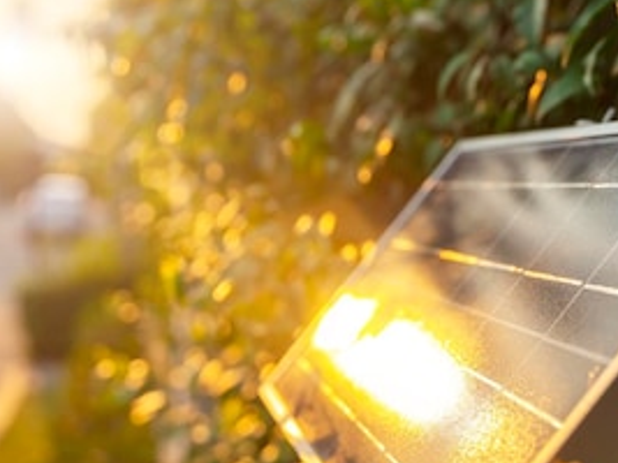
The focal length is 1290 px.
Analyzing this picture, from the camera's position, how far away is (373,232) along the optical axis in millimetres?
2919

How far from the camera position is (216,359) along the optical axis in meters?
3.70

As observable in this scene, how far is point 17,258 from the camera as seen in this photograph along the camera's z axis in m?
33.9

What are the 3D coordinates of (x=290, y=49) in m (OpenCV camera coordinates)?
(-0.05, -0.47, 3.34)

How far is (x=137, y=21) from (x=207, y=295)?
44.7 inches

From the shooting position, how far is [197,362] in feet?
12.9

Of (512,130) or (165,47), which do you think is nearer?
(512,130)

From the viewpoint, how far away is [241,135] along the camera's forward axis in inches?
140

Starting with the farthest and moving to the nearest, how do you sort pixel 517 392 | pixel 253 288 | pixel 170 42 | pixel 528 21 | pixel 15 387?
pixel 15 387 → pixel 170 42 → pixel 253 288 → pixel 528 21 → pixel 517 392

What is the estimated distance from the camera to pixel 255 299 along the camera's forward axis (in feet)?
10.0

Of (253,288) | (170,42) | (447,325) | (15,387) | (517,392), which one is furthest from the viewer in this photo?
(15,387)

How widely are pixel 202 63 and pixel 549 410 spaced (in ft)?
8.30

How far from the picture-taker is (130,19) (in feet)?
14.9

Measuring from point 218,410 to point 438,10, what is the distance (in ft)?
4.69

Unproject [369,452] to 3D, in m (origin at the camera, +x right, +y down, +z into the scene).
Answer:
(0.07, 0.25, 1.49)

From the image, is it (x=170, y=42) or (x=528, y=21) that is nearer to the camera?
(x=528, y=21)

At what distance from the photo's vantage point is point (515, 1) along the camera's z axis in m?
2.34

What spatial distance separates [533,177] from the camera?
171 cm

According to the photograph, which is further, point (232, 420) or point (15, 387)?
point (15, 387)

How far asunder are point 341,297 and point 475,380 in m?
0.67

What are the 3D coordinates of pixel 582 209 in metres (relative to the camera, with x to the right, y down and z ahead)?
(0.31, -0.03, 1.50)

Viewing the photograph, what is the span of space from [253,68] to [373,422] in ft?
6.41

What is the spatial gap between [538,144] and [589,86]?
165mm
